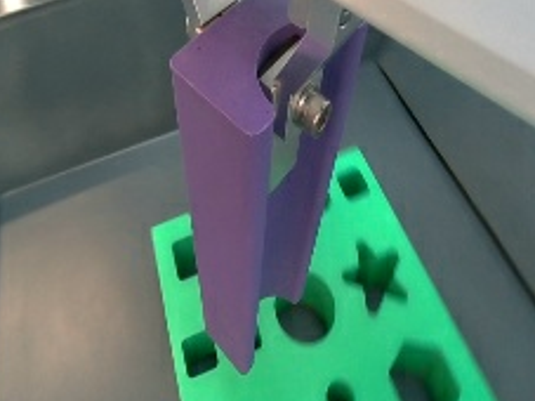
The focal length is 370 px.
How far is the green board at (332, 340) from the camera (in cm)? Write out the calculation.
Physical size ≈ 22.5 cm
Edges: (183, 399), (440, 299)
Apparent size = sqrt((440 - 183)^2 + (399 - 299)^2) = 276 px
Depth = focal length * physical size / apparent size = 370 * 22.5 / 276 = 30.2 cm
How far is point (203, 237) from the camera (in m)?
0.155
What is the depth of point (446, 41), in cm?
6.6
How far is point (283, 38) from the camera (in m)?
0.117
